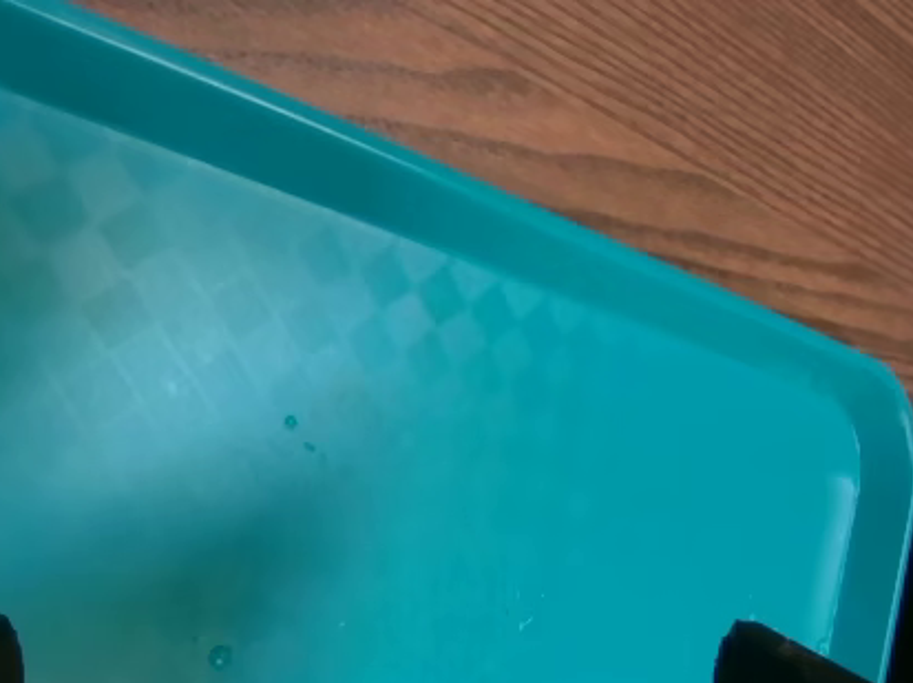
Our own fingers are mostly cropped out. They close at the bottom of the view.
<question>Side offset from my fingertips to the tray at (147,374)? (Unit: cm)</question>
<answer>Centering the tool tip on the tray calls for a sideways translation of 4.9 cm to the left.</answer>
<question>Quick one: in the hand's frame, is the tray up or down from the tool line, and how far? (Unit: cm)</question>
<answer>On the wrist cam picture, the tray is away from where the fingers aim, vertically, by 0.6 cm up.</answer>
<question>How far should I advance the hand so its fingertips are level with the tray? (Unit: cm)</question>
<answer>Moving straight along its axis, the tool tip reaches the level of the tray after 7.8 cm.</answer>
